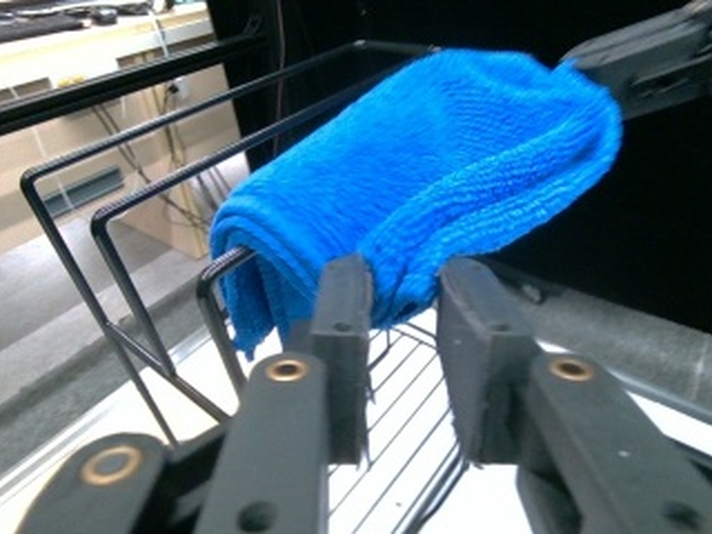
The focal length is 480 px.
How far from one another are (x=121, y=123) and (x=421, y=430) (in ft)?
3.892

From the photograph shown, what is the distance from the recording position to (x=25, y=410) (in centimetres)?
118.3

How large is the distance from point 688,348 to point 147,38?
157.6cm

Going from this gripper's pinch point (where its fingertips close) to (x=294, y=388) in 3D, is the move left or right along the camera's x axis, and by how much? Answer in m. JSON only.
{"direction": "left", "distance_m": 0.017}

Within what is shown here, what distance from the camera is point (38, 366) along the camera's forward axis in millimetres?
1298

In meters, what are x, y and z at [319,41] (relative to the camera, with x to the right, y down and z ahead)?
(-0.093, -0.570, 1.214)

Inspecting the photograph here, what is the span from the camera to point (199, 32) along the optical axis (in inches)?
53.47

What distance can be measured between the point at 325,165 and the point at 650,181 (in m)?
1.077

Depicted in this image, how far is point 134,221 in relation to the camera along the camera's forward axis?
5.850ft

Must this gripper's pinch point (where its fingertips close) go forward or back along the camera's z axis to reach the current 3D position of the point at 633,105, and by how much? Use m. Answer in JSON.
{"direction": "forward", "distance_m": 0.046}

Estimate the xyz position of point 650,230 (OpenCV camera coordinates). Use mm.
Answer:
(651, -81, 1066)

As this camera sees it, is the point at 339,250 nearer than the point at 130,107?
Yes

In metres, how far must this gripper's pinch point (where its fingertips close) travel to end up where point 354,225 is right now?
0.026

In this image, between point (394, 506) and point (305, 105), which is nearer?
point (394, 506)

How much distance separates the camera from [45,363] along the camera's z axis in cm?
130.1

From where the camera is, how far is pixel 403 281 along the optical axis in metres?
0.113

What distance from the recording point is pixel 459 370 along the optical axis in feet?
0.287

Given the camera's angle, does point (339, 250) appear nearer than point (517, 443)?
No

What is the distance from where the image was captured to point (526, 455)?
0.074 meters

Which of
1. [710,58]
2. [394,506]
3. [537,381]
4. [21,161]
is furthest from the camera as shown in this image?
[21,161]

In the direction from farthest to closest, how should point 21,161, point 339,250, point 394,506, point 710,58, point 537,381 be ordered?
point 21,161 → point 394,506 → point 710,58 → point 339,250 → point 537,381

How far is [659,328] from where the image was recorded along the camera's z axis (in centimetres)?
123.9

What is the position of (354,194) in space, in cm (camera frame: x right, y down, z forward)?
(0.0, -2.0, 13.4)

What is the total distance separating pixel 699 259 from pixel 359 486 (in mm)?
1035

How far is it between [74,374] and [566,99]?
4.662ft

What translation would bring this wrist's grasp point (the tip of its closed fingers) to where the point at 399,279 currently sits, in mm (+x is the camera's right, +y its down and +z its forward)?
(2, -5, 0)
